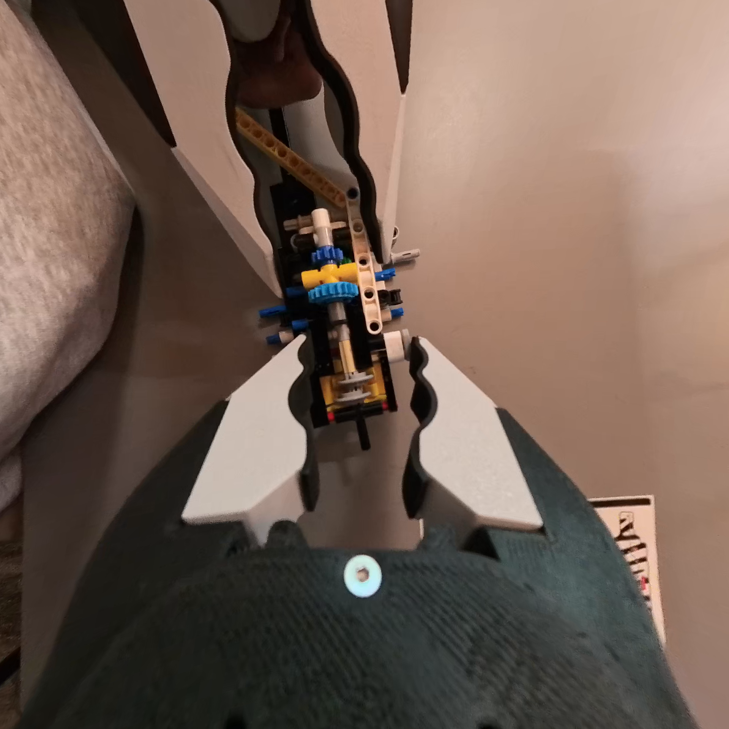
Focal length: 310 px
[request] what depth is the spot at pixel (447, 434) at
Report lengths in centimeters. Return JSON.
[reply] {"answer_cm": 8.1}
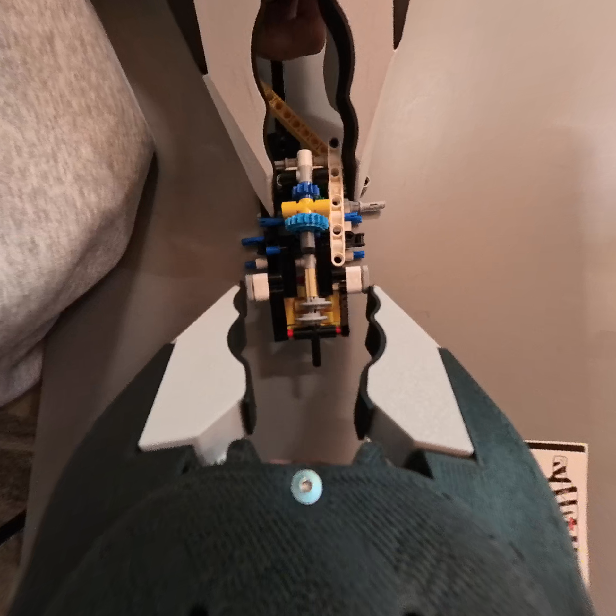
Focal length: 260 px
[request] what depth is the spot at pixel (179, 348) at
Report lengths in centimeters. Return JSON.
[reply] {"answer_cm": 8.8}
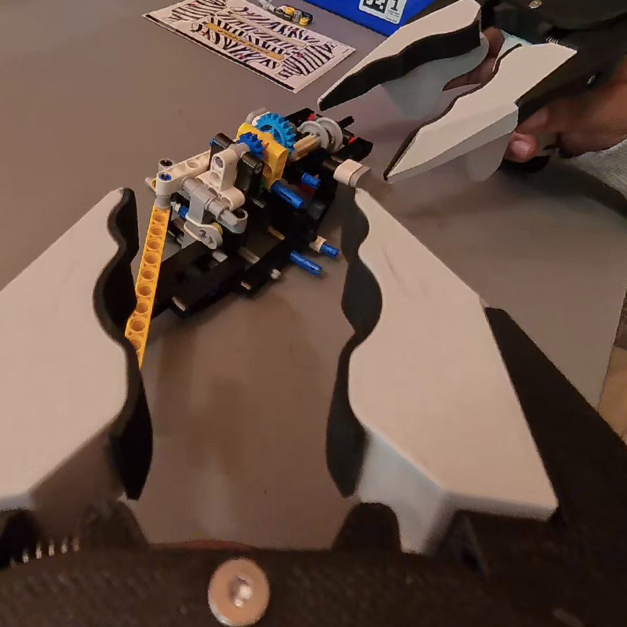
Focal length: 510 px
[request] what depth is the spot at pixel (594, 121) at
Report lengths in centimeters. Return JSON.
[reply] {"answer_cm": 29.2}
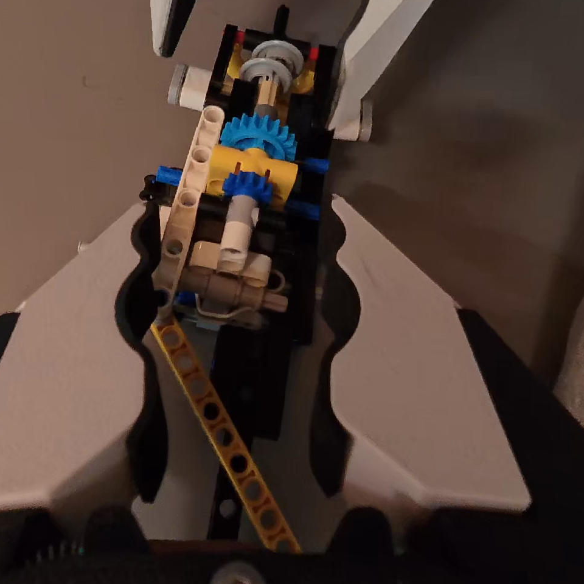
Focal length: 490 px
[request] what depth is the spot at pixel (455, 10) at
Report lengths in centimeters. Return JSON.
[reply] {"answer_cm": 24.4}
